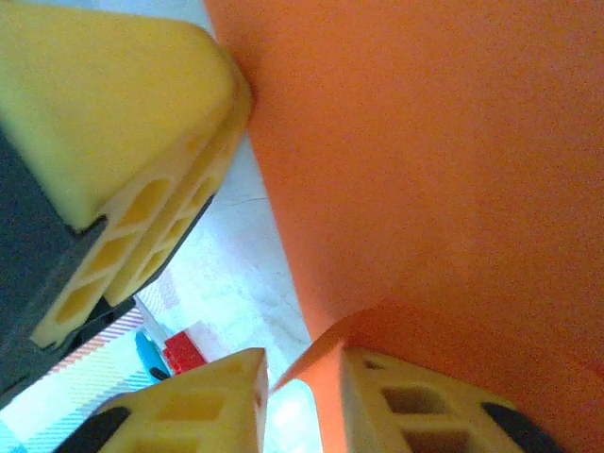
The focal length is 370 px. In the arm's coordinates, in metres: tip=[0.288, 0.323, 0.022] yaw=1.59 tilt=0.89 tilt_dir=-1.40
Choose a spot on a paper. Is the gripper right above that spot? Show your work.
Paper: pixel (425, 170)
Going straight down, the gripper lands at: (323, 353)
Gap right in the picture ≈ 0.016 m
Gap up in the picture ≈ 0.056 m
Picture right, in the arm's axes = (cos(yaw), sin(yaw)) = (cos(1.59), sin(1.59)) = (-0.019, 1.000)
Picture up, in the arm's axes = (-sin(yaw), cos(yaw)) = (-1.000, -0.019)
Move = gap right × picture right + gap up × picture up = 0.016 × (-0.019, 1.000) + 0.056 × (-1.000, -0.019) = (-0.056, 0.015) m
New position = tip + move = (0.288, 0.323) + (-0.056, 0.015) = (0.232, 0.338) m
Distance to move = √((-0.056)² + 0.015²) = 0.058 m
Lined up (within 0.02 m)? 0.058 ≥ 0.02, so no
